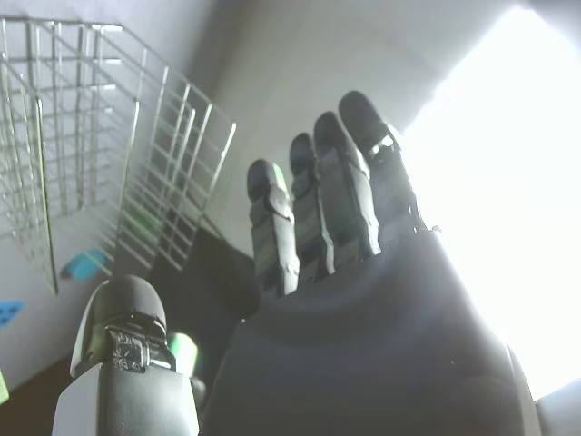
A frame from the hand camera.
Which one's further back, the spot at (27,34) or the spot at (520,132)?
The spot at (520,132).
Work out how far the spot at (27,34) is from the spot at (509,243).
0.593 meters.
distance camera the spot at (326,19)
0.365 meters.
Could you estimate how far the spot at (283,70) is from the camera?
0.401 meters.
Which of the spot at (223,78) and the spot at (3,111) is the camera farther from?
The spot at (223,78).
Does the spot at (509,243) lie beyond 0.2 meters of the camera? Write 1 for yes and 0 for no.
1
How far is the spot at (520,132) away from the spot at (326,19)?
0.284 meters.
